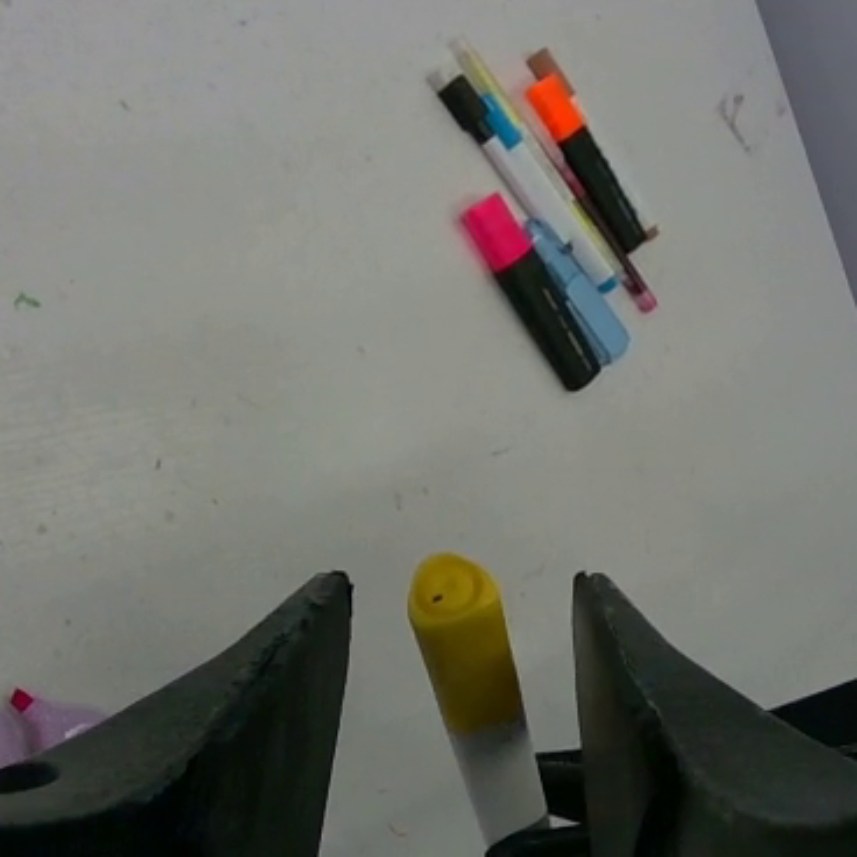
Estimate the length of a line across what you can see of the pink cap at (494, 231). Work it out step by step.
Physical span ≈ 3.4 cm
Endpoints: (476, 204), (516, 264)
Span in the image = √((516 - 476)² + (264 - 204)²) = 72 px
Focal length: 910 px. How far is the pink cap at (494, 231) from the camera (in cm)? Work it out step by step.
Distance = focal length × physical span / span in the image = 910 × 3.4 / 72 = 43.0 cm
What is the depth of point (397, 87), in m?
0.43
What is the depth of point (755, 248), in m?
0.62
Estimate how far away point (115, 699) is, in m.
0.29
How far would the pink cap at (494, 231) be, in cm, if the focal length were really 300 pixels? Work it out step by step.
Distance = focal length × physical span / span in the image = 300 × 3.4 / 72 = 14.2 cm
